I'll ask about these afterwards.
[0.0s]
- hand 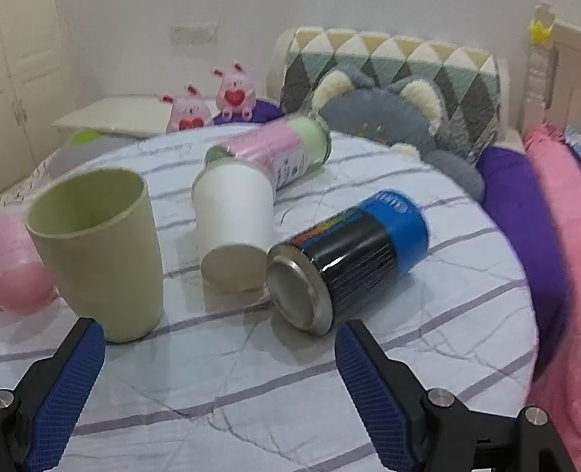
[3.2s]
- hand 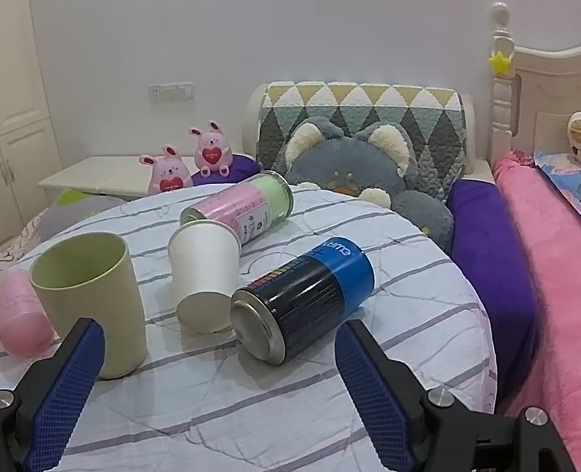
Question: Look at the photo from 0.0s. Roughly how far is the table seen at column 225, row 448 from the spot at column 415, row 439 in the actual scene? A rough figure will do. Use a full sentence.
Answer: A straight line from the table seen at column 225, row 448 to the spot at column 415, row 439 would be 13 cm long.

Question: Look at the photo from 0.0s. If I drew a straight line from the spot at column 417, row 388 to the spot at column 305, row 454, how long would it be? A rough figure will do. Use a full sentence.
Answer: From the spot at column 417, row 388 to the spot at column 305, row 454 it is 12 cm.

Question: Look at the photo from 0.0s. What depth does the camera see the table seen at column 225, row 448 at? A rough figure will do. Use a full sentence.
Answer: In camera coordinates, the table seen at column 225, row 448 has a depth of 17 cm.

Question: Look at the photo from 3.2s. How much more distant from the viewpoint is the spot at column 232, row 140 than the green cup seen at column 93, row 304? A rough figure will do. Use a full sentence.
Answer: Measured from the camera, the spot at column 232, row 140 sits behind the green cup seen at column 93, row 304 by 120 cm.

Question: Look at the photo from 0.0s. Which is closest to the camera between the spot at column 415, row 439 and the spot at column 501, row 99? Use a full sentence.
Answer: Comparing the spot at column 415, row 439 and the spot at column 501, row 99, the smaller distance from the camera belongs to the spot at column 415, row 439.

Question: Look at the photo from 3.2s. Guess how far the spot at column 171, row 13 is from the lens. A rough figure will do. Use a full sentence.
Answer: The range from the camera to the spot at column 171, row 13 is 122 cm.

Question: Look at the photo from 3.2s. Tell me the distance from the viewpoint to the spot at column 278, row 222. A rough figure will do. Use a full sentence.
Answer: The image puts the spot at column 278, row 222 at a depth of 46 cm.

